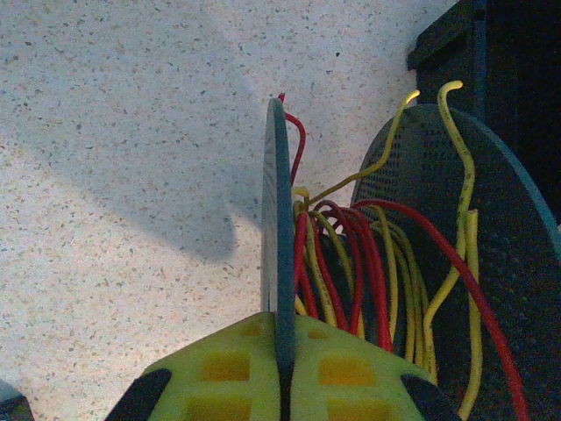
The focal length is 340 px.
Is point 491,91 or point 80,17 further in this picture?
point 491,91

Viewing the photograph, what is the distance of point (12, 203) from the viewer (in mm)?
236

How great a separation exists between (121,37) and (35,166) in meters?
0.111

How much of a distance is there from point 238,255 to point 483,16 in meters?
0.229

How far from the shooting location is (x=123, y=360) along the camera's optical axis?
250 millimetres

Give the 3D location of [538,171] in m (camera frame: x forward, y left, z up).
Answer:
(0.271, -0.207, 0.031)

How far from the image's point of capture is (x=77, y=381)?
24.4 centimetres

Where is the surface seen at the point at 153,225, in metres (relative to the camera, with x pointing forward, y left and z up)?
(0.253, 0.094, -0.012)

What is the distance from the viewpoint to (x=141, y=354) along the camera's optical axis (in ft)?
0.826

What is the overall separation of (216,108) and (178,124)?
0.031 meters

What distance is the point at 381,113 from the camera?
0.934 feet

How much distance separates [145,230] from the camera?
0.252 meters

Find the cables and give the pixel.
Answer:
[351,264]

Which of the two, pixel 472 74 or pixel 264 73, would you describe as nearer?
pixel 472 74

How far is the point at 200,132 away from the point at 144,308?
0.451 ft

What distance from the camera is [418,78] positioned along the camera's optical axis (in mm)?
284

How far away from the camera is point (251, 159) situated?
0.870 feet

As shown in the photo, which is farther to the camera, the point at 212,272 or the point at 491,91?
the point at 491,91
